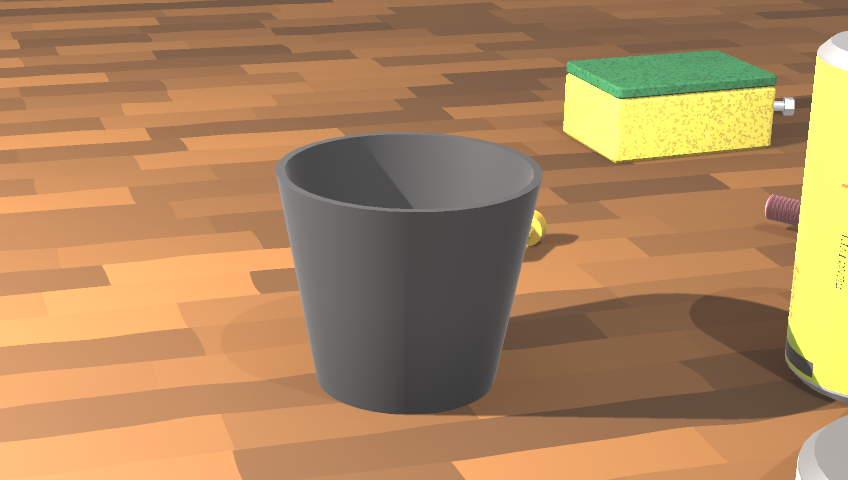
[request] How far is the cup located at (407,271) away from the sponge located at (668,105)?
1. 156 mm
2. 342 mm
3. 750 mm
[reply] 2.
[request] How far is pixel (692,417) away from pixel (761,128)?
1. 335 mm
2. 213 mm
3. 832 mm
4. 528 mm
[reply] 1.
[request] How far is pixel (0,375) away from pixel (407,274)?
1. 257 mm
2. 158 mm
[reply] 2.
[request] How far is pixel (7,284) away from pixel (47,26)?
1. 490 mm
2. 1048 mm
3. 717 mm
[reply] 1.
